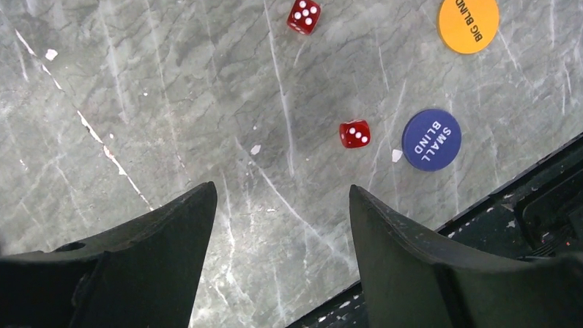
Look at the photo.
### Measured only along the gripper's pointing direction, how far away from the fingertips is the blue disc at (431, 139), in mm?
80 millimeters ahead.

### Would the gripper have to move left or right to meet the blue disc at (431, 139)?
My answer: right.

### what is distance of the black rail at (556, 203) to the camera
Use mm.
258 millimeters, roughly.

### Relative to my fingertips, how far to the side is the black rail at (556, 203), in mm?
222 millimeters to the right, more or less.

### You're trying to reach the orange disc at (468, 18). Move left or right?
That's right.

### After a 300 millimeters push forward along its pointing axis, is the end effector still shy of the orange disc at (468, 18)? Write 1 for yes and 0 for no.
0

